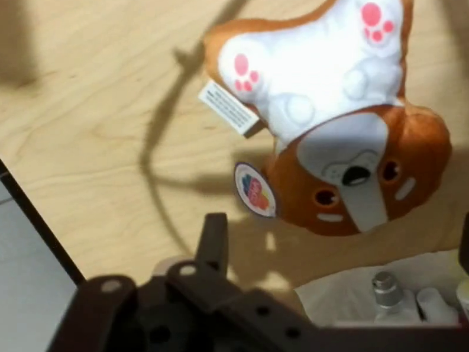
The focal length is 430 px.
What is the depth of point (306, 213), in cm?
23.5
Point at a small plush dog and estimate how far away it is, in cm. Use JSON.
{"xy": [340, 85], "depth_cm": 19.8}
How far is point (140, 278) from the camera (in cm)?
36.4
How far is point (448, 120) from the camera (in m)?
0.26
